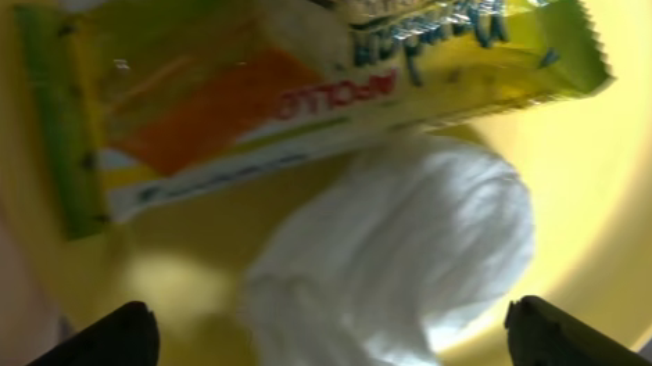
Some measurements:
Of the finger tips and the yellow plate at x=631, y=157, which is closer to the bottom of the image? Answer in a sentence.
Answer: The finger tips are nearer the bottom of the image than the yellow plate at x=631, y=157.
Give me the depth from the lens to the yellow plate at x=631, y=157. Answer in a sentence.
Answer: The depth is 13 centimeters.
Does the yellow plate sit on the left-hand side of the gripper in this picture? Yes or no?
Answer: no
